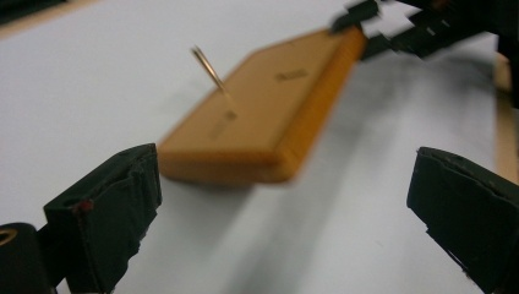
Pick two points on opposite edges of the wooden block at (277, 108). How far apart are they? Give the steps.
True span ≈ 16.7 cm
Edge pixels: (203, 183), (357, 29)
Span in the image = √((357 − 203)² + (183 − 29)²) = 218 px
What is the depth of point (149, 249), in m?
0.172
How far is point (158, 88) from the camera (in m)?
0.263
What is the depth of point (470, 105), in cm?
30.6
